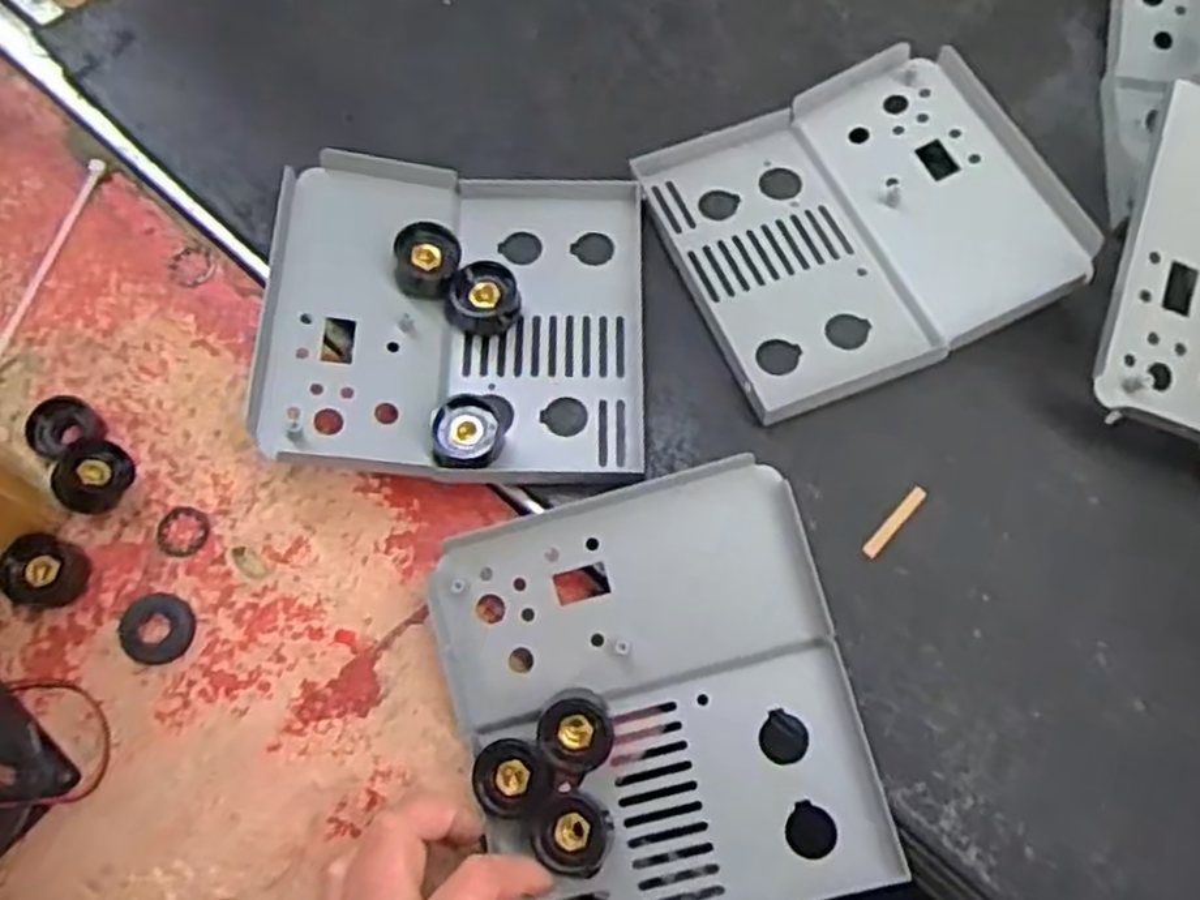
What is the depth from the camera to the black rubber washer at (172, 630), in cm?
43.1
